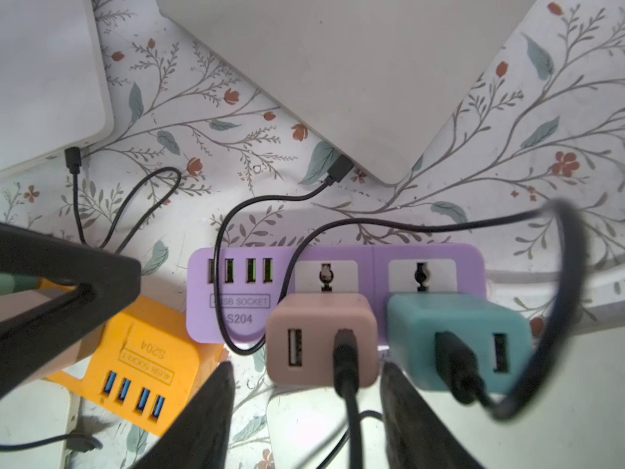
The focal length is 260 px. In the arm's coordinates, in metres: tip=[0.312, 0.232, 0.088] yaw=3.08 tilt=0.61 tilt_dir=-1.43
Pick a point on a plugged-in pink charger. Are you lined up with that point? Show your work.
Plugged-in pink charger: pixel (309, 316)
Where the gripper would land if lowered straight down: (310, 374)
Error right in the image ≈ 0.000 m
Error up in the image ≈ 0.020 m
Image right, in the arm's axes = (cos(yaw), sin(yaw)) = (cos(3.08), sin(3.08)) = (-0.998, 0.062)
Image up, in the arm's axes = (-sin(yaw), cos(yaw)) = (-0.062, -0.998)
Move = error right × image right + error up × image up = 0.000 × (-0.998, 0.062) + 0.020 × (-0.062, -0.998) = (-0.001, -0.020) m
New position = tip + move = (0.312, 0.232) + (-0.001, -0.020) = (0.311, 0.212) m
Distance to move = √((-0.001)² + (-0.020)²) = 0.02002 m
Lined up (within 0.02 m)? 0.02002 ≥ 0.02, so no
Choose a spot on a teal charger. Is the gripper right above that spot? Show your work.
Teal charger: pixel (491, 328)
Where the gripper would land if lowered straight down: (310, 374)
Error right in the image ≈ 0.065 m
Error up in the image ≈ 0.018 m
Image right, in the arm's axes = (cos(yaw), sin(yaw)) = (cos(3.08), sin(3.08)) = (-0.998, 0.062)
Image up, in the arm's axes = (-sin(yaw), cos(yaw)) = (-0.062, -0.998)
Move = error right × image right + error up × image up = 0.065 × (-0.998, 0.062) + 0.018 × (-0.062, -0.998) = (-0.066, -0.014) m
New position = tip + move = (0.312, 0.232) + (-0.066, -0.014) = (0.246, 0.218) m
Distance to move = √((-0.066)² + (-0.014)²) = 0.067 m
Lined up (within 0.02 m)? 0.067 ≥ 0.02, so no
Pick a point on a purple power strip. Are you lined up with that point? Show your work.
Purple power strip: pixel (249, 300)
Where the gripper would land if lowered straight down: (310, 374)
Error right in the image ≈ -0.038 m
Error up in the image ≈ 0.021 m
Image right, in the arm's axes = (cos(yaw), sin(yaw)) = (cos(3.08), sin(3.08)) = (-0.998, 0.062)
Image up, in the arm's axes = (-sin(yaw), cos(yaw)) = (-0.062, -0.998)
Move = error right × image right + error up × image up = -0.038 × (-0.998, 0.062) + 0.021 × (-0.062, -0.998) = (0.037, -0.023) m
New position = tip + move = (0.312, 0.232) + (0.037, -0.023) = (0.349, 0.209) m
Distance to move = √(0.037² + (-0.023)²) = 0.044 m
Lined up (within 0.02 m)? 0.044 ≥ 0.02, so no
